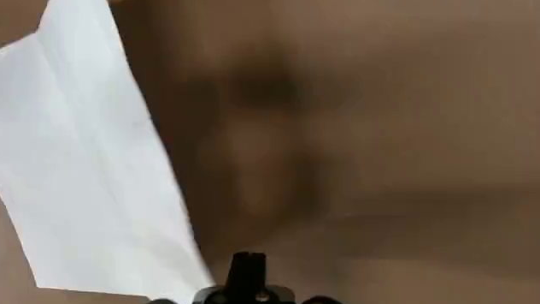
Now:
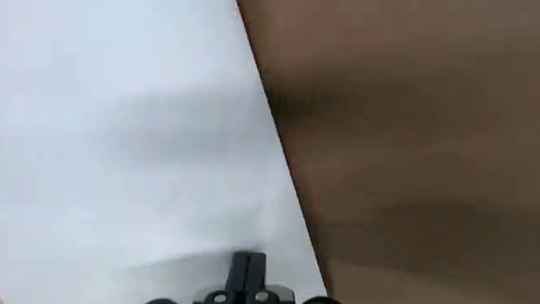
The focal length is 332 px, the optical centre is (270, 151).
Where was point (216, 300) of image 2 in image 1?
on the gripper
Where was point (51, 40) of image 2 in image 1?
out of view
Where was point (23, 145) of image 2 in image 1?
out of view
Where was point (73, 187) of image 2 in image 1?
out of view
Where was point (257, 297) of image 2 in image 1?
on the gripper
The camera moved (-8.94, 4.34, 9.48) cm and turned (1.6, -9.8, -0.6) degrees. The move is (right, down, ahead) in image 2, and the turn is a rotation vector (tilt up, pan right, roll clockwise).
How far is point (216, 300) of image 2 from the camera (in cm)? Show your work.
Same point in image 1: it moves with the camera, so can't triangulate
Depth by eye ≈ 10.6 cm
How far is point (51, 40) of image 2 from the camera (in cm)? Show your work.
Same point in image 1: out of view, so can't triangulate
Depth by eye ≈ 13.5 cm
